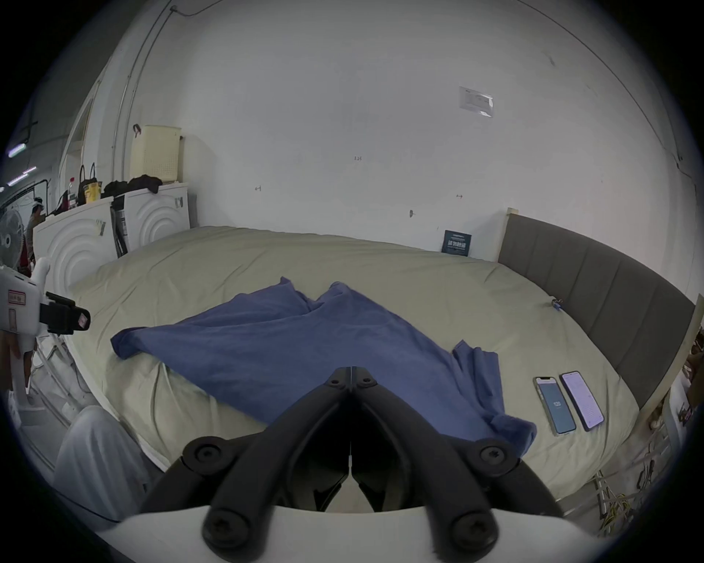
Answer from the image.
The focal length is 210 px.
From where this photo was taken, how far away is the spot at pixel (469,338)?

41.5 centimeters

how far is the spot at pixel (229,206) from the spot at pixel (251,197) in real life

21.5 centimeters

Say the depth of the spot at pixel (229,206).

128.6 centimeters

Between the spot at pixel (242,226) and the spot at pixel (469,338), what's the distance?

149.4 centimeters

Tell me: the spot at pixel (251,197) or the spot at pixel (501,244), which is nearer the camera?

the spot at pixel (501,244)

